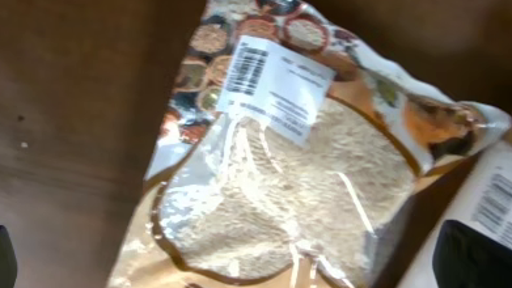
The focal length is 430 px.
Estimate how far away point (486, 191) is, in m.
0.193
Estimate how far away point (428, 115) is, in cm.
19.2
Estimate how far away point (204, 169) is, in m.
0.218
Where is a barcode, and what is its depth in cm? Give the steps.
Location: (250, 58)
Opposite edges: (239, 92), (254, 48)
Size in pixels = √((254 - 239)² + (92 - 48)²) = 46 px
Actual size ≈ 2.2 cm
Depth = focal length × actual size / size in pixels = 430 × 2.2 / 46 = 20.6 cm
